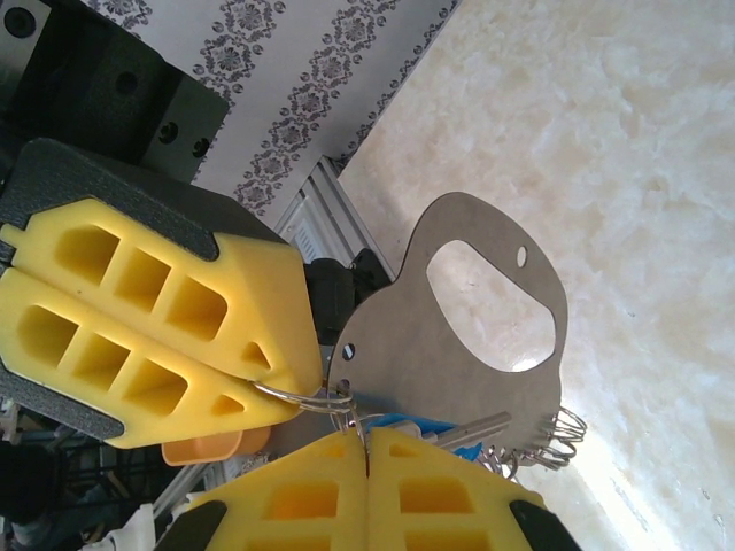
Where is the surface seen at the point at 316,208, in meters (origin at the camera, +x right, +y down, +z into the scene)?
(-0.084, -0.118, 0.742)

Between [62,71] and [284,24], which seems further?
[284,24]

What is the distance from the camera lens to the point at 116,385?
9.2 cm

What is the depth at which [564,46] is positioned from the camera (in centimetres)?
46.3

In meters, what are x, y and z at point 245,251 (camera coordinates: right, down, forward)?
(-0.025, -0.006, 0.091)

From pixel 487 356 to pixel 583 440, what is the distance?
0.389 feet

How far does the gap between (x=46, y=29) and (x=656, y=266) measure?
41.0 cm

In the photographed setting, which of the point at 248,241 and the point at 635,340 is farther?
the point at 635,340

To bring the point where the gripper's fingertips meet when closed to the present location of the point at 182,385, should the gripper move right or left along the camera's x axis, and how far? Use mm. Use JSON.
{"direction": "left", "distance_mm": 43}

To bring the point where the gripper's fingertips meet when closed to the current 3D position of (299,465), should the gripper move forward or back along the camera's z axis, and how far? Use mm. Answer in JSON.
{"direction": "back", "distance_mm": 19}

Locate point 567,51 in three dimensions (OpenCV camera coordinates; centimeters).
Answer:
(20.5, -23.5, 45.8)

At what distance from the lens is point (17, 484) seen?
2215 millimetres

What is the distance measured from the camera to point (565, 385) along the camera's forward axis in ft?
1.32

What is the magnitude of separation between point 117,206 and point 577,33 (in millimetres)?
510

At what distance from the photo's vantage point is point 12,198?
0.276 feet

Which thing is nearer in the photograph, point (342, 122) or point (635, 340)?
point (635, 340)

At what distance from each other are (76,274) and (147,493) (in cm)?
321.4

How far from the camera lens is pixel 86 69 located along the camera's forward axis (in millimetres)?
106

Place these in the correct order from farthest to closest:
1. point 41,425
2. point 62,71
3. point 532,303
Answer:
point 41,425
point 532,303
point 62,71

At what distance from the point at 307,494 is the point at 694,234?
0.39 meters

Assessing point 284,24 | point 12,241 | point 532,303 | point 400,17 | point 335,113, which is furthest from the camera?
point 335,113

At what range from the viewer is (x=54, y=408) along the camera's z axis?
92 millimetres

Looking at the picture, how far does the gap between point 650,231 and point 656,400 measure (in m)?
0.14

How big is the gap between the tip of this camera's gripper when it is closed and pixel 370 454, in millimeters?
16

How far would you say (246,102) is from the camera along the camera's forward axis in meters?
0.64

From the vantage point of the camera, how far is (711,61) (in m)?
0.36

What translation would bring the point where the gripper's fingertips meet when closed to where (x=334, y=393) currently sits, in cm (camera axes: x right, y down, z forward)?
(-0.9, -0.7, 1.9)
